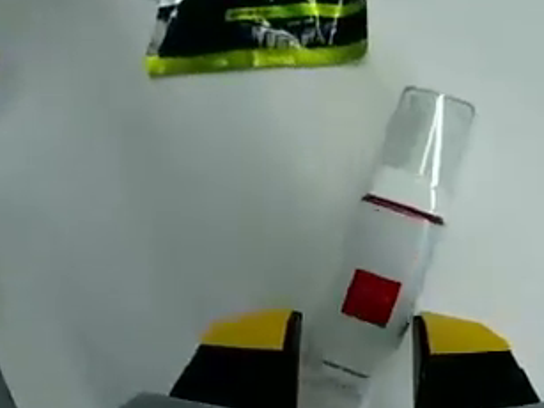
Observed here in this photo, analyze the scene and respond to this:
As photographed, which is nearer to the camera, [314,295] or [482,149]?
[482,149]

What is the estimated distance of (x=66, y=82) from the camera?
0.218 meters

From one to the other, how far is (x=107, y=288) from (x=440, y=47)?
20.3 centimetres

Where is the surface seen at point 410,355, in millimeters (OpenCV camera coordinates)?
(51, 62, 132)

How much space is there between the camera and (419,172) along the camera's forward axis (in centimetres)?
11.0

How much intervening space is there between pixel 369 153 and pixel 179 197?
8.9 centimetres

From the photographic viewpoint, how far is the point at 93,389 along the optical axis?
19.0 cm

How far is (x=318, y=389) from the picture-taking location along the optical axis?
0.115 m

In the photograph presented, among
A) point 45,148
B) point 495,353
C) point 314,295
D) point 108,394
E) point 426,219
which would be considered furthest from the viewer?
point 45,148

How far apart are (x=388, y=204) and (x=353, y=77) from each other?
0.213 ft

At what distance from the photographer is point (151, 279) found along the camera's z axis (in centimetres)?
17.6

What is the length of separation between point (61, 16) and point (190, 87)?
16.6cm

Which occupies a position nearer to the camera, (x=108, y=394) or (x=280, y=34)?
(x=280, y=34)

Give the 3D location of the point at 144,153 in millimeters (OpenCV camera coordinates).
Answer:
(-66, -24, 184)

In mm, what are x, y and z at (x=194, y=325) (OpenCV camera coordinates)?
(-38, 57, 166)

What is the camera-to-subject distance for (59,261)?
0.204m

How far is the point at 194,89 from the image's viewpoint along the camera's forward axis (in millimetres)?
176

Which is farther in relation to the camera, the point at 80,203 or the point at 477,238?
the point at 80,203

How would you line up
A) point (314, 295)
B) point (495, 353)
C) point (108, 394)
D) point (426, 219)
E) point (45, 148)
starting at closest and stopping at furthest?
point (495, 353)
point (426, 219)
point (314, 295)
point (108, 394)
point (45, 148)

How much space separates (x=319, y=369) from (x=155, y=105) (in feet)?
0.480

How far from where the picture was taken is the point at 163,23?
18.7 cm

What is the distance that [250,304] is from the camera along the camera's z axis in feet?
0.513

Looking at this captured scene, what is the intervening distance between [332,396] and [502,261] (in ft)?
0.262
